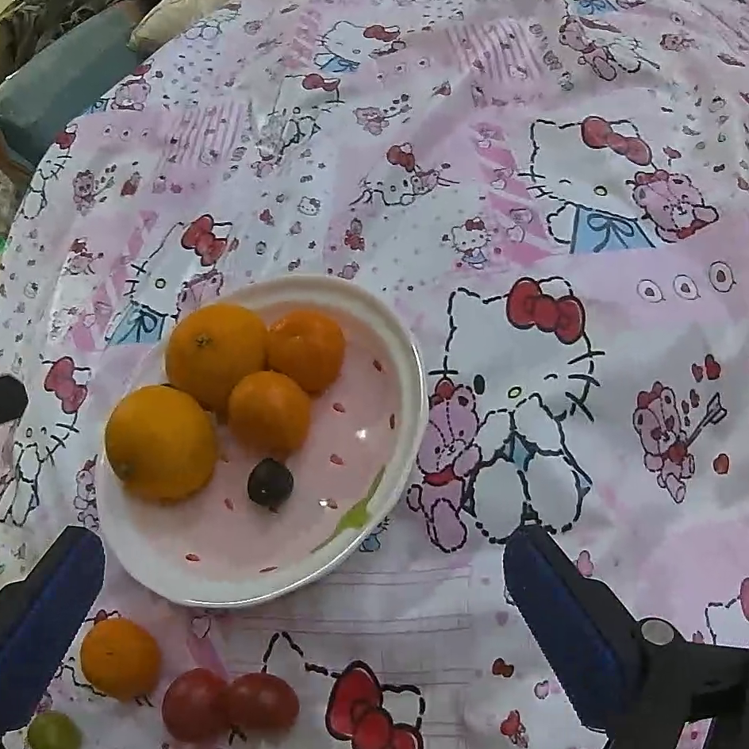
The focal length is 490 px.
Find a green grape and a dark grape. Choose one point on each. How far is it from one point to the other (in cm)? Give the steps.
Green grape: at (54, 735), depth ~ 19.5 cm
Dark grape: at (269, 483), depth ~ 23.7 cm
Gap across the image ~ 18.9 cm
Depth gap = 23.7 - 19.5 = 4.2 cm
Total distance = sqrt(gap across the image**2 + depth gap**2) = sqrt(18.9**2 + 4.2**2) = 19.4 cm
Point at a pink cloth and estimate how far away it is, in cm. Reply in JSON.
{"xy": [679, 356], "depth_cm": 17.6}
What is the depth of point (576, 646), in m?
0.07
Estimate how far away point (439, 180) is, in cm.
30.4
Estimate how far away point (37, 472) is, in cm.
30.4
